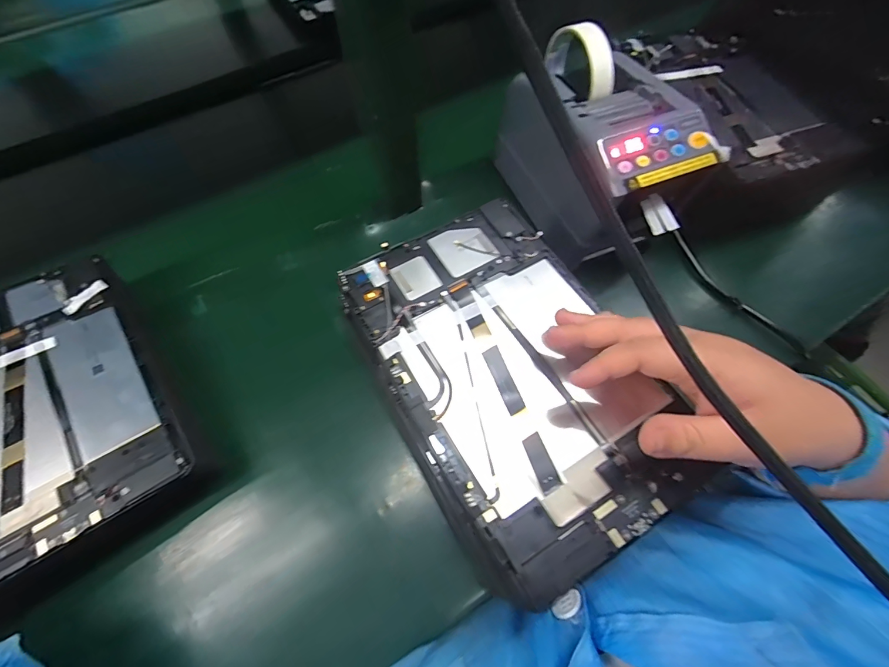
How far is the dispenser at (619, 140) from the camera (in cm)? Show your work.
Edge pixels: (552, 36), (710, 179)
Actual span ≈ 20.3 cm
Span in the image = sqrt((710 - 552)^2 + (179 - 36)^2) = 213 px
Focal length ≈ 400 px
Depth = focal length * actual span / span in the image = 400 * 20.3 / 213 = 38.1 cm
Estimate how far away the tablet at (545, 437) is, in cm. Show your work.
Edge pixels: (384, 244), (577, 585)
Actual span ≈ 25.5 cm
Span in the image = sqrt((577 - 384)^2 + (585 - 244)^2) = 392 px
Depth = focal length * actual span / span in the image = 400 * 25.5 / 392 = 26.0 cm
